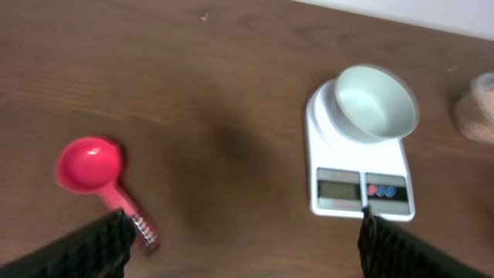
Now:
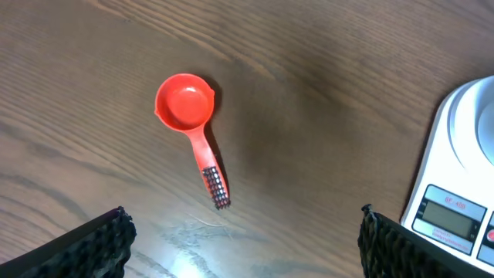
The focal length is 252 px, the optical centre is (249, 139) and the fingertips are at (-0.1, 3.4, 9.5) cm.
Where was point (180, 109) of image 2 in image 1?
[85, 172]
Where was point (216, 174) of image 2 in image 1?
[137, 222]
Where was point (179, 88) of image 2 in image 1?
[80, 154]
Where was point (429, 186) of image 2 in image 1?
[318, 170]
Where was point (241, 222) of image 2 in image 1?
[173, 260]
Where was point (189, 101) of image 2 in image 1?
[94, 162]
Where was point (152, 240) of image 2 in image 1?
out of view
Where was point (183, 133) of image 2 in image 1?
[93, 194]
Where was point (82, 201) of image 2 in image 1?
out of view
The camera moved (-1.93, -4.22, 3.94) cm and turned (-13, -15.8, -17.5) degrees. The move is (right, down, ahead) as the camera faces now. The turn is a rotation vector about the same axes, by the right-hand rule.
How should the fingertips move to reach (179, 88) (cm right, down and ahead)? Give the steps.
In image 1: (80, 154)
Lens distortion: small
With the camera's turn undone = (80, 154) rotated by (13, 15.8, 17.5) degrees = (174, 62)
Shift in y = 62 - 88 = -26 px
Pixels from centre = 62 - 139 = -77 px
Depth = (focal length · move down - pixels from centre · move ahead) / shift = (252 · (-4.22) - (-77) · 3.94) / (-26) = (-1063.44 - (-303.38)) / (-26) = -760.06 / (-26) = 29.2 cm
Right of the camera = (x - centre x) · depth / focal length = (179 - 249) · 29.2 / 252 = -8.1 cm
Down from the camera = (y - centre y) · depth / focal length = (88 - 139) · 29.2 / 252 = -5.9 cm
From the fingertips = (right, down, depth) - fingertips = (-8.1, -5.9, 29.2) - (-0.1, 3.4, 9.5) = (-8.0, -9.3, 19.7) cm
If I closed now, would that point be between the fingertips? no
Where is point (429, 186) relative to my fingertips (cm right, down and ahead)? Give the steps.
In image 1: (318, 170)
Lens distortion: small
With the camera's turn undone = (318, 170) rotated by (13, 15.8, 17.5) degrees = (393, 146)
Shift in y = 146 - 186 = -40 px
Pixels from centre = 146 - 139 = 7 px
Depth = (focal length · move down - pixels from centre · move ahead) / shift = (252 · (-4.22) - 7 · 3.94) / (-40) = (-1063.44 - 27.58) / (-40) = -1091.02 / (-40) = 27.3 cm
Right of the camera ≈ 19.9 cm
Down from the camera ≈ 5.1 cm
From the fingertips = (right, down, depth) - fingertips = (19.9, 5.1, 27.3) - (-0.1, 3.4, 9.5) = (20.0, 1.7, 17.8) cm
If I closed now, would that point be between the fingertips? no
